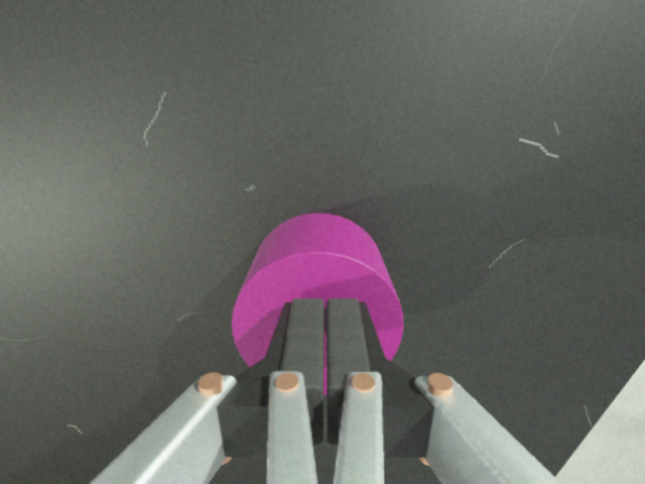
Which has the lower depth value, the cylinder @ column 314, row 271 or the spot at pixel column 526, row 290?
I'd say the cylinder @ column 314, row 271.
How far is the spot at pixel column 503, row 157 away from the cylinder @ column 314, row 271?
They're about 84 mm apart.
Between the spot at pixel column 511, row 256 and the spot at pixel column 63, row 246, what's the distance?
Approximately 185 mm.
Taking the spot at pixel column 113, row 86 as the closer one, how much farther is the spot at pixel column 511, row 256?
Estimated 25 mm.
